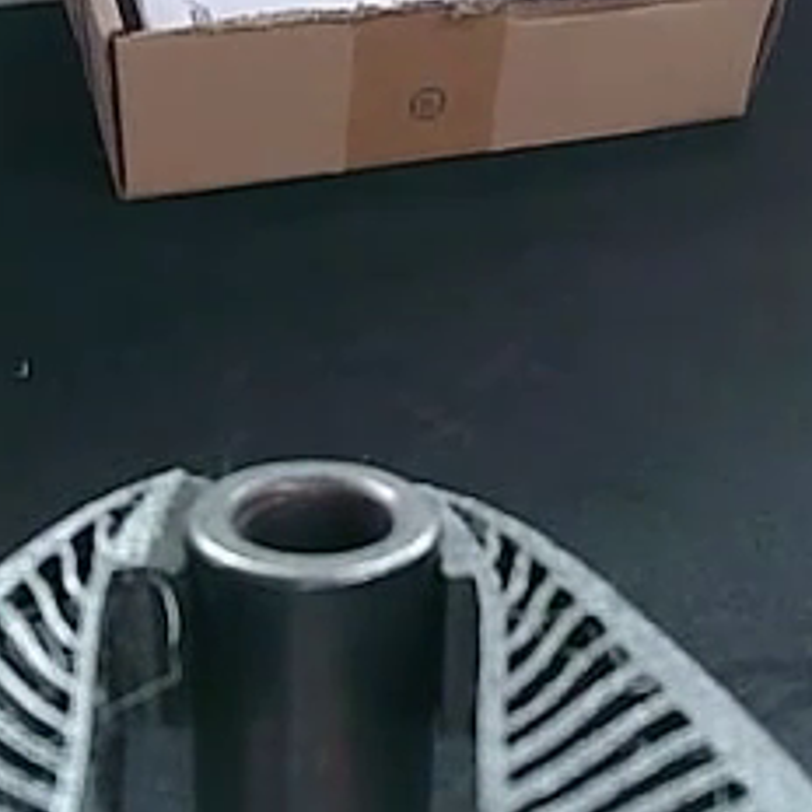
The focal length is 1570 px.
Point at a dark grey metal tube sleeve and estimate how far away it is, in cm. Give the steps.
Pixel: (309, 778)
Endpoints: (190, 722), (435, 722)
Apparent size = 435 - 190 = 245 px
Real size ≈ 1.9 cm
Depth = focal length * real size / apparent size = 1570 * 1.9 / 245 = 12.2 cm
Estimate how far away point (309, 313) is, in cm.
38.1
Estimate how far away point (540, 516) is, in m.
0.337
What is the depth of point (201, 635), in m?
0.117
